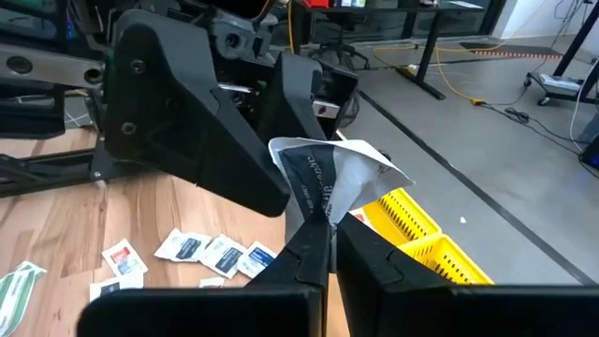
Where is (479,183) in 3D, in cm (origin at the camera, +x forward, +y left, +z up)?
(202.7, -116.5, -10.1)

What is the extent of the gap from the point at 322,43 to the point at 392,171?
359.9cm

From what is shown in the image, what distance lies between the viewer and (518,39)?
4442 millimetres

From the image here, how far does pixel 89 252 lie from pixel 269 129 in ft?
1.279

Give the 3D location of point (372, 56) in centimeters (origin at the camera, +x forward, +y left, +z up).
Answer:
(373.8, -82.3, 139.0)

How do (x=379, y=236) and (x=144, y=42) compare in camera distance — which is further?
(x=144, y=42)

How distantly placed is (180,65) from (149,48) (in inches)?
0.47

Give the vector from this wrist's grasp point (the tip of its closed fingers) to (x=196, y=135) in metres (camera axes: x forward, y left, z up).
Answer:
(0.003, 0.051, 0.031)

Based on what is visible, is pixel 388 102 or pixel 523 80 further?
pixel 523 80

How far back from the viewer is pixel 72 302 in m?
0.345

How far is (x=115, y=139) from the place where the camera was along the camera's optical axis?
0.385 feet

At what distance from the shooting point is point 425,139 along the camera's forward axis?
2412 millimetres

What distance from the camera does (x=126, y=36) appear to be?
0.101 m

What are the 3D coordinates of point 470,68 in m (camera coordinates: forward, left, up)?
(3.750, -2.042, 1.249)

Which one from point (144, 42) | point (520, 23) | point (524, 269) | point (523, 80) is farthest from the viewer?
point (520, 23)

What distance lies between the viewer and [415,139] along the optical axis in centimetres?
239.4

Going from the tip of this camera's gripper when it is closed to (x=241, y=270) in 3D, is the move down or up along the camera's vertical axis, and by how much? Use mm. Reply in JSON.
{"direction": "down", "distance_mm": 113}

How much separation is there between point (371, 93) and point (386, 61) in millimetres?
899

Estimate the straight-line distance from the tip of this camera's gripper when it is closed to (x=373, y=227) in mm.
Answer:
375

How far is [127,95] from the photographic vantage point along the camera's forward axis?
111mm

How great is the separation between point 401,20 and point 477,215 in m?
3.420

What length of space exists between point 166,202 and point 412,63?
3776mm

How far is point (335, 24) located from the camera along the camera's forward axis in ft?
10.904

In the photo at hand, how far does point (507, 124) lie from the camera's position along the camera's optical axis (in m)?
2.742

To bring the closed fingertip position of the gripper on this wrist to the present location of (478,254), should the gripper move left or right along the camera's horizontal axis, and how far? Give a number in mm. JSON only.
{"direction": "right", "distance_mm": 885}

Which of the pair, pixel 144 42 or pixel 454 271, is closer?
pixel 144 42

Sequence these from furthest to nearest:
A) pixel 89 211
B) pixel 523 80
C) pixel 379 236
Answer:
1. pixel 523 80
2. pixel 89 211
3. pixel 379 236
